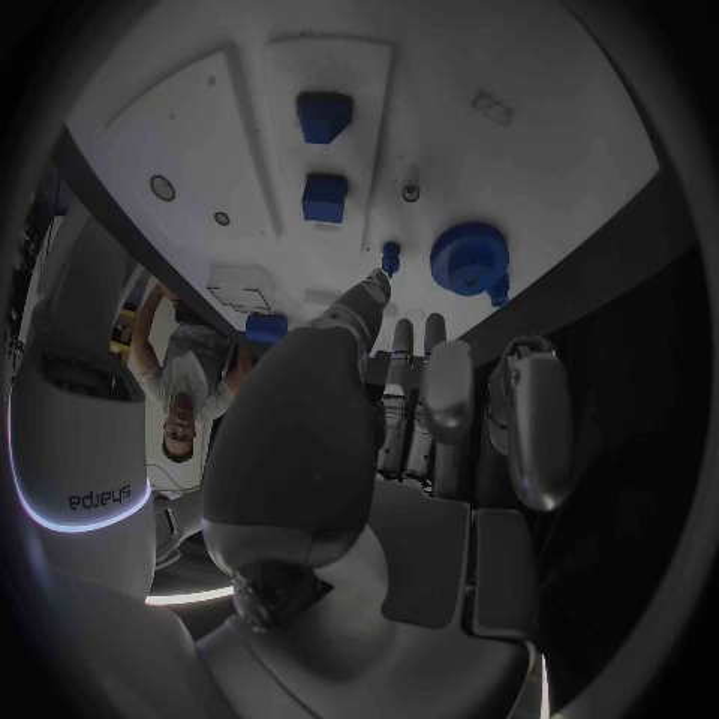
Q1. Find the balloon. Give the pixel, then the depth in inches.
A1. No balloon in view, so I can't say.

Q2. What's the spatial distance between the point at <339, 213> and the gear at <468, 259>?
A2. 3.4 inches

